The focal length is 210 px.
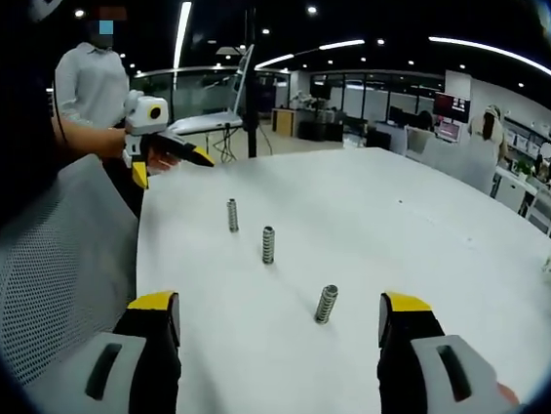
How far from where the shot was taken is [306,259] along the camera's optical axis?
301mm

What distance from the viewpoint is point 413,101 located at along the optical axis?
12.288 feet

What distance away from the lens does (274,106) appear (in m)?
5.154

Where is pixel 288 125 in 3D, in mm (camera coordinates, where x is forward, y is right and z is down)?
(4928, 326, -2058)

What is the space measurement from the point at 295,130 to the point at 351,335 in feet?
16.815

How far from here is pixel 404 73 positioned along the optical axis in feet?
12.103

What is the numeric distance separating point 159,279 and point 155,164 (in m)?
0.232

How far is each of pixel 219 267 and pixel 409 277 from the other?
0.940 feet

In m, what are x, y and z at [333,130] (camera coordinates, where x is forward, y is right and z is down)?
(4.755, 1.438, -1.904)

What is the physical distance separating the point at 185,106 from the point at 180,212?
5.486 meters

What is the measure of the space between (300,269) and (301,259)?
21 millimetres

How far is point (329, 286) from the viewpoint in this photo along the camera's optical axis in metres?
0.183

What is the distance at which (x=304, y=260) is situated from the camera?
0.982ft

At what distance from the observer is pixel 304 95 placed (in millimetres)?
4808

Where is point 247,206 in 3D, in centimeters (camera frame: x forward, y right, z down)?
(44.3, -6.1, -0.1)

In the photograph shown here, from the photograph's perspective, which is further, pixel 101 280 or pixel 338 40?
pixel 338 40

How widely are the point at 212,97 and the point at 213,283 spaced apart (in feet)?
18.134

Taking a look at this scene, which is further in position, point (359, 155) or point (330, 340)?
point (359, 155)

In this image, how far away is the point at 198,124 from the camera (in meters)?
0.593

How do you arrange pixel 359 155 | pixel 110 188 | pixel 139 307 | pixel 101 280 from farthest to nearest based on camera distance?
pixel 359 155, pixel 110 188, pixel 101 280, pixel 139 307

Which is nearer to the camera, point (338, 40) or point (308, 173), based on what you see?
point (308, 173)

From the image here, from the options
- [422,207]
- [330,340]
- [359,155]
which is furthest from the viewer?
[359,155]

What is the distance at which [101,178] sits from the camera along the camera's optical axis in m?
0.287
